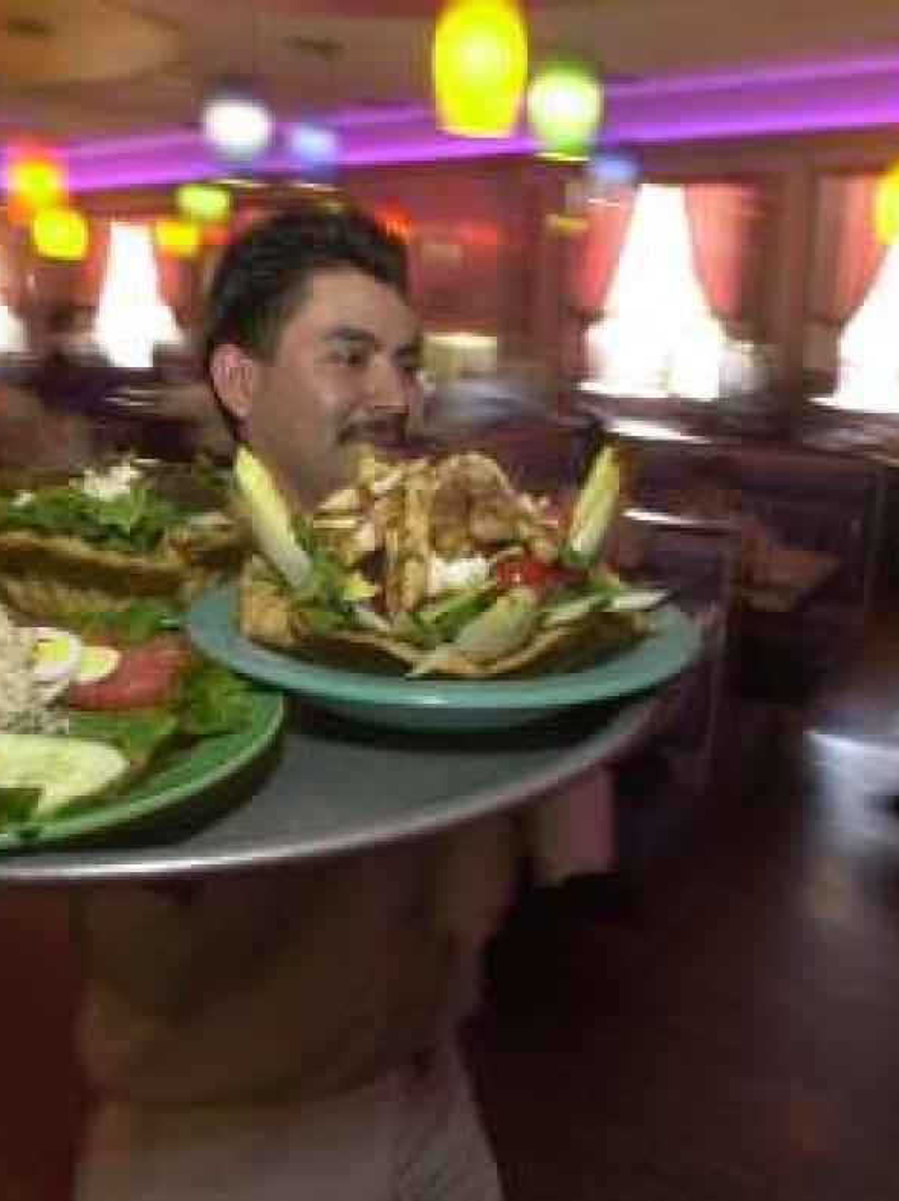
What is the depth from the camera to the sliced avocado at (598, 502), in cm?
135.1
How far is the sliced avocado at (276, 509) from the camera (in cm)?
120.2
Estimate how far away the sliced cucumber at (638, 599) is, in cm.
118.3
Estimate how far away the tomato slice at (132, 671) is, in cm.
109.5
